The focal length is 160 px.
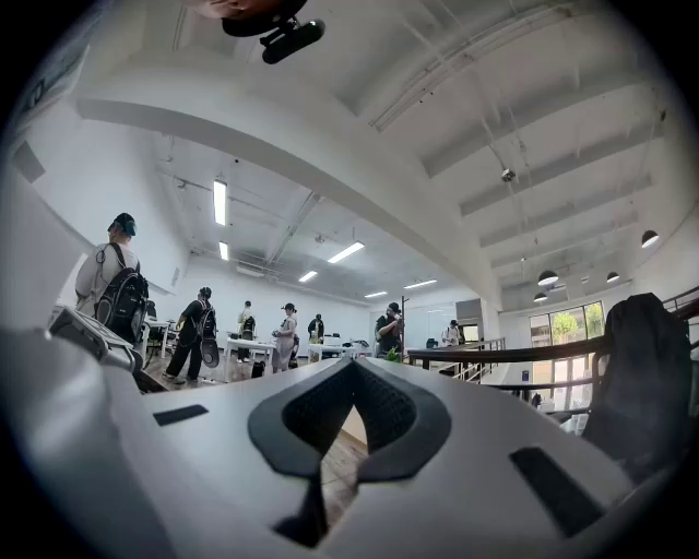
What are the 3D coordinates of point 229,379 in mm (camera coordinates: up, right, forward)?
(-1797, -2207, 2248)

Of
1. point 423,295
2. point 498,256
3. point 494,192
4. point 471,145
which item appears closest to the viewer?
point 471,145

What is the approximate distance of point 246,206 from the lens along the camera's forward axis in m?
2.922

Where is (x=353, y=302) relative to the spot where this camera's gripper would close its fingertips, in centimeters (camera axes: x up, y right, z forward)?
(-100.4, -3.4, 688.3)

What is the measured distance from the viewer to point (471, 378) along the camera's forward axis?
201.4 cm

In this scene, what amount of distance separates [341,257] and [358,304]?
3932mm

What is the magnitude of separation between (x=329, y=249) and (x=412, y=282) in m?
3.413

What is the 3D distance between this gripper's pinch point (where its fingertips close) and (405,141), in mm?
2667

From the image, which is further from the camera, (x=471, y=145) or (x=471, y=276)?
(x=471, y=276)

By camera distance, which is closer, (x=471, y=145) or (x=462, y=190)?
(x=471, y=145)

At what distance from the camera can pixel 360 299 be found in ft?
22.659

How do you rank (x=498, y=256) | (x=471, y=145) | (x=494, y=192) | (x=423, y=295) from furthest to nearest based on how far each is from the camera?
(x=423, y=295)
(x=498, y=256)
(x=494, y=192)
(x=471, y=145)

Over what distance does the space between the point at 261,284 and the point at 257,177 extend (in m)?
4.145

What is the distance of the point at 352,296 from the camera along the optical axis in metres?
6.958

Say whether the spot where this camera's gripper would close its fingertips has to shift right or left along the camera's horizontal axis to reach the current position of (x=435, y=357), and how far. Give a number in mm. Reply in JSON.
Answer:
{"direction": "right", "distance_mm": 599}

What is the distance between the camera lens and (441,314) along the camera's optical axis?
4976 millimetres

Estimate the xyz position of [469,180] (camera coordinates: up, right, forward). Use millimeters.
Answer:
(1701, 1996, 2286)

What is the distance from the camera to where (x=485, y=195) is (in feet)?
8.174

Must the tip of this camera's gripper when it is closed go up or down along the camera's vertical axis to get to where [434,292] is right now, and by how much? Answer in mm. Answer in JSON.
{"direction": "down", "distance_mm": 431}

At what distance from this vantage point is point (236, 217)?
320.7 cm

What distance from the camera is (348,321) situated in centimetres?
665.3

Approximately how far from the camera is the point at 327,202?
3.028 m

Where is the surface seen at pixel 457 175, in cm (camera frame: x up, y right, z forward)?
(172.3, 171.4, 223.3)

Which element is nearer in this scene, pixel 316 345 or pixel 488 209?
pixel 488 209

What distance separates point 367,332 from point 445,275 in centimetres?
382.4

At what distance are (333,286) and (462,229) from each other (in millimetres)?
5165

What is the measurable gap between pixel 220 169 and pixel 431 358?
3765 millimetres
